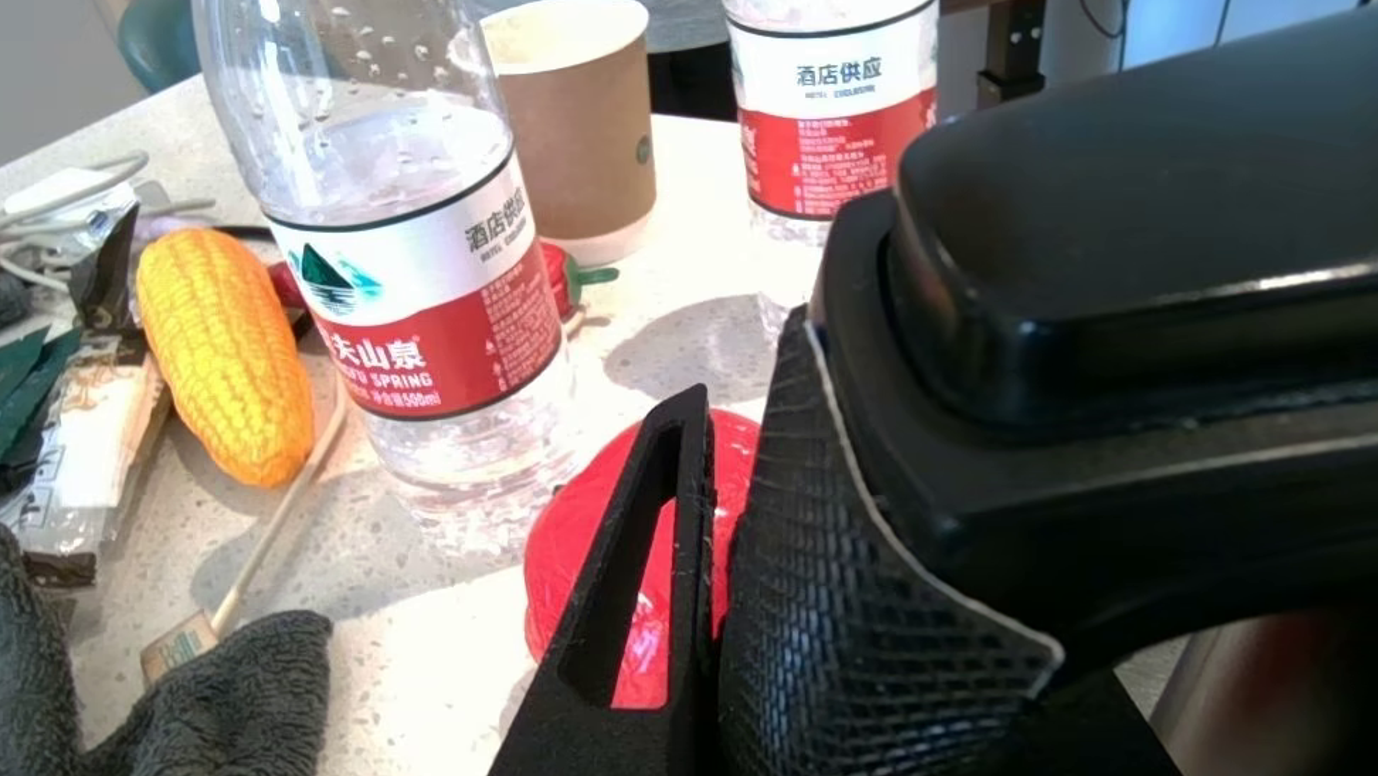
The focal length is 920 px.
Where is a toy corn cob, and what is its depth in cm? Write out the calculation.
Position in the image: (224, 353)
Opposite edges: (165, 382), (293, 329)
Size in the image = sqrt((293 - 165)^2 + (382 - 329)^2) = 139 px
Actual size ≈ 4.7 cm
Depth = focal length * actual size / size in the image = 920 * 4.7 / 139 = 31.1 cm
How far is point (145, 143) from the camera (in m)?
0.59
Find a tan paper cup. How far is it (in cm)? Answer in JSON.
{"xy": [580, 121], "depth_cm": 36.5}
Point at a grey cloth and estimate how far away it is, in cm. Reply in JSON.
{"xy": [19, 773], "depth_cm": 21.0}
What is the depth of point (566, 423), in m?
0.27
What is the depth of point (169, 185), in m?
0.53
